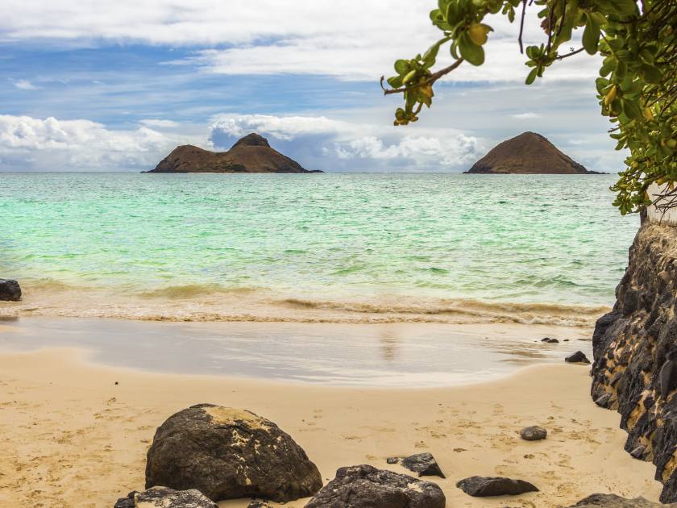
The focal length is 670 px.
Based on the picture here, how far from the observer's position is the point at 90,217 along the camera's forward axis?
121 feet

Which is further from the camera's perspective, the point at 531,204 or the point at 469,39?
the point at 531,204

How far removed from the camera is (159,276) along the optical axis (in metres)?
18.0

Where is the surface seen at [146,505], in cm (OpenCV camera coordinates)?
(-125, 164, 436)

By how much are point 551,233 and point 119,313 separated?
20.2m

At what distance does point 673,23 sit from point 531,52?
0.60 meters

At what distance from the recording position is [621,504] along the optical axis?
3.19 metres

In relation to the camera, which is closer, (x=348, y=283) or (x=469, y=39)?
(x=469, y=39)

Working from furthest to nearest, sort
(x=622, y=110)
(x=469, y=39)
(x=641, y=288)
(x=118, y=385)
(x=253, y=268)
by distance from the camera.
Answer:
1. (x=253, y=268)
2. (x=118, y=385)
3. (x=641, y=288)
4. (x=622, y=110)
5. (x=469, y=39)

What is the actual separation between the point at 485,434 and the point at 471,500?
5.27 ft

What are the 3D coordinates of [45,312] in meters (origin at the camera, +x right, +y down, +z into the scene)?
(-5.98, 1.19, 13.70)

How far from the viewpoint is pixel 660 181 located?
475cm

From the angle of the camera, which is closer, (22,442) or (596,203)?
(22,442)

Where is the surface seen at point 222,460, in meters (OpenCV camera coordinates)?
(-0.86, 1.52, 4.95)

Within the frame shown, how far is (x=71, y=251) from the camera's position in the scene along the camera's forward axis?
22.1m

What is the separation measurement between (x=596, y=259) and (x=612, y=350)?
1522 cm

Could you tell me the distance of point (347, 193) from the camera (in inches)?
2598

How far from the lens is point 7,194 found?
64000 mm

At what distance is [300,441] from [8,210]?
4265 cm

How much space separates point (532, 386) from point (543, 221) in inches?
1112

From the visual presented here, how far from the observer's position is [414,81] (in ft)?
6.21

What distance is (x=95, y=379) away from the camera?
8227mm

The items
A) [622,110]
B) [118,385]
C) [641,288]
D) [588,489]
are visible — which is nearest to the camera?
[622,110]
